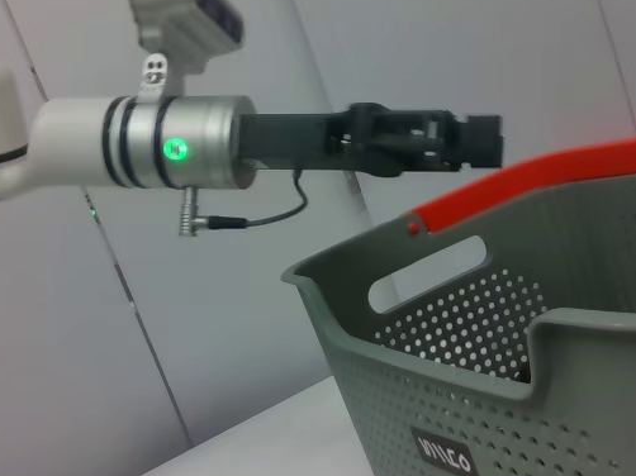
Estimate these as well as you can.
what's the real distance the spot at x=81, y=384 to the orange clip at x=544, y=174
No need to be exact. Don't use digits.
Twenty-one inches.
depth of the orange clip at x=544, y=174
No need to be exact. Don't use digits.
Twenty-four inches.
When you look at this photo, can you tell me which of the two, the spot at x=151, y=461 or the spot at x=516, y=423, is positioned farther away from the camera that took it?
The spot at x=151, y=461.
What's the distance to the spot at x=104, y=380 from the camera position? No need to be exact. Don't use digits.
Thirty-four inches.
Would you say the spot at x=194, y=342 lies more than 20 inches from where the camera is?
Yep.
